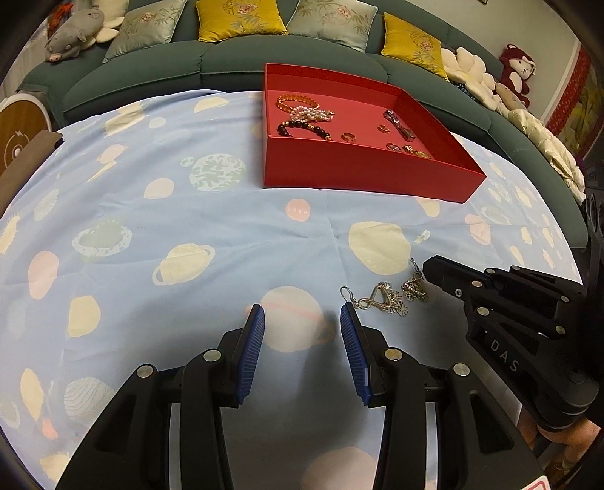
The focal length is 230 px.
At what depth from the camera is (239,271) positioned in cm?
14.6

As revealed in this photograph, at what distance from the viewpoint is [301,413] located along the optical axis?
0.107 metres

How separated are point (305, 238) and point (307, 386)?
0.099m

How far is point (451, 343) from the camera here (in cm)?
14.1

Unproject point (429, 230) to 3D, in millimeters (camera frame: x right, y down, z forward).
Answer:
(117, -21, 195)

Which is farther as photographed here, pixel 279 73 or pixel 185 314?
pixel 279 73

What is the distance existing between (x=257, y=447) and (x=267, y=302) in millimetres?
89

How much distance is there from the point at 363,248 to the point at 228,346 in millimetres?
120

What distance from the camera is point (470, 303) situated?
10.5cm

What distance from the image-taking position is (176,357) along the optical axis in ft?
0.359

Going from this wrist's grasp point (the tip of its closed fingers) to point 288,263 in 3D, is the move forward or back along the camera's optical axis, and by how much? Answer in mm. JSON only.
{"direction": "forward", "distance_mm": 24}

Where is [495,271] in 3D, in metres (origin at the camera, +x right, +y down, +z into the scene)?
(0.134, 0.013, 0.122)

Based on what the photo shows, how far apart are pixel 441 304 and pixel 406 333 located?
0.043m

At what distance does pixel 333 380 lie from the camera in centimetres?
11.9

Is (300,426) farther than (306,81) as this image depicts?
No

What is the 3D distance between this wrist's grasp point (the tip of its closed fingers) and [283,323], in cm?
1.3

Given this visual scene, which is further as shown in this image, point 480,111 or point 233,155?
point 480,111

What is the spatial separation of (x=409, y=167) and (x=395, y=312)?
0.404 ft

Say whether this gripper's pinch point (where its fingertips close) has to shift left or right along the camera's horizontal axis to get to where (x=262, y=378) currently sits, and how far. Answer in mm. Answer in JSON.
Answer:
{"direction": "left", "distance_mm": 22}

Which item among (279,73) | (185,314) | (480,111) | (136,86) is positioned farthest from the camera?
(480,111)

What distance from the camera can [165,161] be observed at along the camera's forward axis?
187 millimetres

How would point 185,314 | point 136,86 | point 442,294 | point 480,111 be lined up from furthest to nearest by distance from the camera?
1. point 480,111
2. point 136,86
3. point 442,294
4. point 185,314

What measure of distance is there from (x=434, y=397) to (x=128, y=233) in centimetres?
20.8

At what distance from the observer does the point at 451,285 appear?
12.8 centimetres

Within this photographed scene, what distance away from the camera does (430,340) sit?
141mm

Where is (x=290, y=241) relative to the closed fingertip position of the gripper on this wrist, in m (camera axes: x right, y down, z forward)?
(-0.009, -0.043, 0.033)

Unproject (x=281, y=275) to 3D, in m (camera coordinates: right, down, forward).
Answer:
(-0.014, 0.014, 0.149)
